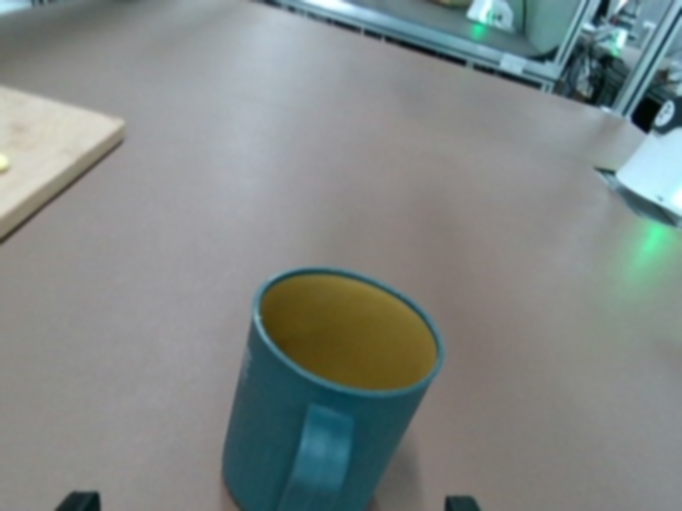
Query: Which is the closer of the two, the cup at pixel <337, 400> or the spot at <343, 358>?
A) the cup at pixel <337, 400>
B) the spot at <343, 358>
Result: A)
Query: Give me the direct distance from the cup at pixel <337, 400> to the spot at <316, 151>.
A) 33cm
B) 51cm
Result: B)
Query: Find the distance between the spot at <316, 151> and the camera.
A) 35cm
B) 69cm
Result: B)
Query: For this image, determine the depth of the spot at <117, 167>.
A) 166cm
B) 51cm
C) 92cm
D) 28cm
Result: B)
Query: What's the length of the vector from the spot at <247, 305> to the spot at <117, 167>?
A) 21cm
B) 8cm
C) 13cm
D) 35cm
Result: A)
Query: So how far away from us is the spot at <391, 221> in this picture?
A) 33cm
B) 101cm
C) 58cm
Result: C)
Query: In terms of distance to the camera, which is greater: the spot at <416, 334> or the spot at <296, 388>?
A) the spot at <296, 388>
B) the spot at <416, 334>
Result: B)
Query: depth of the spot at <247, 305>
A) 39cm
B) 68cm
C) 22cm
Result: A)
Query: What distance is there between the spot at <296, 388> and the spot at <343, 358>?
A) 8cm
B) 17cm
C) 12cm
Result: A)
